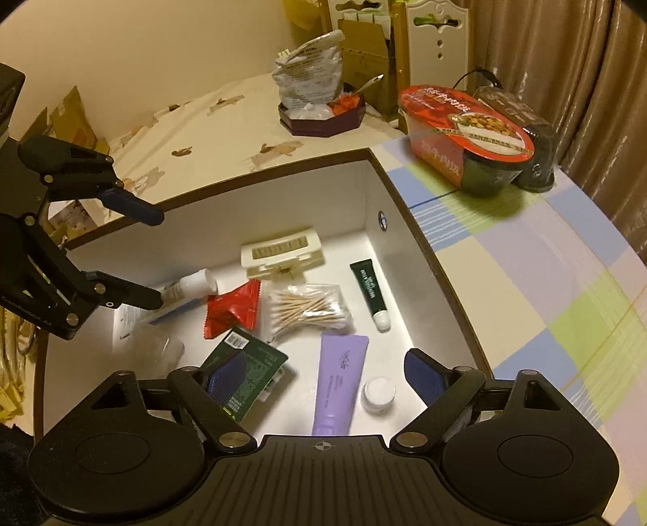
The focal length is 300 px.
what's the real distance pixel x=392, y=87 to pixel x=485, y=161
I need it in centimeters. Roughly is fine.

81 cm

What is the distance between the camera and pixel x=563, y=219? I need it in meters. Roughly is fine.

0.33 m

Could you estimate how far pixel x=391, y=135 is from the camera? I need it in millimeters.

888 mm

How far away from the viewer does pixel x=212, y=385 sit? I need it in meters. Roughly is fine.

0.10 m

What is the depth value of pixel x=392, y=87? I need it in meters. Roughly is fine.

0.89 m

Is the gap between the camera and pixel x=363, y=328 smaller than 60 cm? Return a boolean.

true

